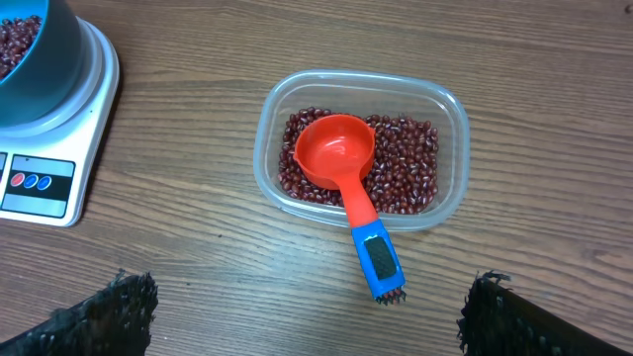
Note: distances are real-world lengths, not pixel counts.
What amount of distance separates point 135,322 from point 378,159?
230mm

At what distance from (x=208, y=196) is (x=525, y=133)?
1.036 feet

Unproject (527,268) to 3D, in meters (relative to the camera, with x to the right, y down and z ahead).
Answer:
(0.187, 0.081, 0.279)

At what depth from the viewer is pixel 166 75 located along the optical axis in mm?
353

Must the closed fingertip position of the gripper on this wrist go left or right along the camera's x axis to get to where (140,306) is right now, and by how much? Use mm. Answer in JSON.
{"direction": "left", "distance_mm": 47}

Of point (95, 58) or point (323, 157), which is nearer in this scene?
point (323, 157)

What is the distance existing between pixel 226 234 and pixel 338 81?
17.3cm

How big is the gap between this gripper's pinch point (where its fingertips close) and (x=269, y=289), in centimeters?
20.9

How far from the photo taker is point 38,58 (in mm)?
251

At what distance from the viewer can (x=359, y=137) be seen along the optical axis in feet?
0.899

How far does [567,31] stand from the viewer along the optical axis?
336 millimetres

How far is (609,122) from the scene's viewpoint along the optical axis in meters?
0.308

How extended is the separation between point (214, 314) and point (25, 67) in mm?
250

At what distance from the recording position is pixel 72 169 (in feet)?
1.014

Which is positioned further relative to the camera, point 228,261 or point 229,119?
point 229,119

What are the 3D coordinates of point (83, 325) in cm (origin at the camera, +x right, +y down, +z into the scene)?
(-4.8, 3.1, 6.6)

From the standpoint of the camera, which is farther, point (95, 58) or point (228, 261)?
point (95, 58)

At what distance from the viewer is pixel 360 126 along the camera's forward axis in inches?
10.58

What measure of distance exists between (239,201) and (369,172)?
5.00 inches

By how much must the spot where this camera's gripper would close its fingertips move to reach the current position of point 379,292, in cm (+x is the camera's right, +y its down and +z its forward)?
(4.0, 3.6, 10.1)

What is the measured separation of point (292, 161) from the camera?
277 millimetres

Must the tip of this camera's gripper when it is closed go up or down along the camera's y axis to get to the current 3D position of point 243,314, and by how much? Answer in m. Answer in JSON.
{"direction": "down", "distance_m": 0.089}

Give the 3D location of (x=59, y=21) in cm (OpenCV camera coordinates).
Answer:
(-21.2, -13.0, 26.6)

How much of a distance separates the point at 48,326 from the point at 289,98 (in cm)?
22.8

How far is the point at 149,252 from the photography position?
1.000ft
